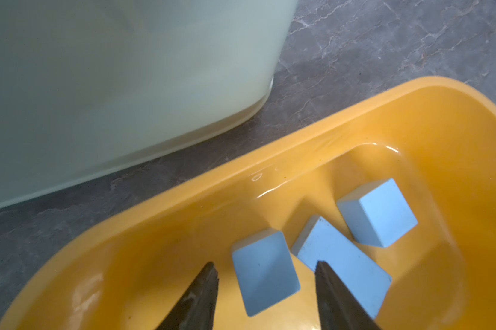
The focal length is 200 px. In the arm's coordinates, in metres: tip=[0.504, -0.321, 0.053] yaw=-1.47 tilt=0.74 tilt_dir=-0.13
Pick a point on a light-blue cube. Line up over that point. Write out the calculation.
Light-blue cube: pixel (264, 277)
Where the gripper would land: (262, 260)
Gap right in the picture ≈ 0.001 m
Gap up in the picture ≈ -0.008 m
Picture right, in the arm's axes = (cos(yaw), sin(yaw)) = (cos(-1.47), sin(-1.47)) = (0.101, -0.995)
Picture up, in the arm's axes = (-sin(yaw), cos(yaw)) = (0.995, 0.101)
Move = gap right × picture right + gap up × picture up = 0.001 × (0.101, -0.995) + (-0.008) × (0.995, 0.101) = (-0.008, -0.002) m
Target = tip + move = (0.504, -0.321) + (-0.008, -0.002) = (0.496, -0.323) m
Distance to move = √((-0.008)² + (-0.002)²) = 0.008 m
Lined up before moving (within 0.02 m)? 0.008 < 0.02, so yes
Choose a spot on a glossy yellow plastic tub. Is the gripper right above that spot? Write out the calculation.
Glossy yellow plastic tub: pixel (322, 126)
Where the gripper would land: (262, 260)
Gap right in the picture ≈ 0.021 m
Gap up in the picture ≈ 0.057 m
Picture right, in the arm's axes = (cos(yaw), sin(yaw)) = (cos(-1.47), sin(-1.47)) = (0.101, -0.995)
Picture up, in the arm's axes = (-sin(yaw), cos(yaw)) = (0.995, 0.101)
Move = gap right × picture right + gap up × picture up = 0.021 × (0.101, -0.995) + 0.057 × (0.995, 0.101) = (0.059, -0.015) m
Target = tip + move = (0.504, -0.321) + (0.059, -0.015) = (0.563, -0.336) m
Distance to move = √(0.059² + (-0.015)²) = 0.061 m
Lined up (within 0.02 m)? 0.061 ≥ 0.02, so no
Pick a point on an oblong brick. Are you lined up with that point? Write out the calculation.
Oblong brick: pixel (341, 263)
Where the gripper would land: (262, 260)
Gap right in the picture ≈ 0.053 m
Gap up in the picture ≈ -0.007 m
Picture right, in the arm's axes = (cos(yaw), sin(yaw)) = (cos(-1.47), sin(-1.47)) = (0.101, -0.995)
Picture up, in the arm's axes = (-sin(yaw), cos(yaw)) = (0.995, 0.101)
Move = gap right × picture right + gap up × picture up = 0.053 × (0.101, -0.995) + (-0.007) × (0.995, 0.101) = (-0.002, -0.053) m
Target = tip + move = (0.504, -0.321) + (-0.002, -0.053) = (0.502, -0.374) m
Distance to move = √((-0.002)² + (-0.053)²) = 0.053 m
Lined up (within 0.02 m)? 0.053 ≥ 0.02, so no
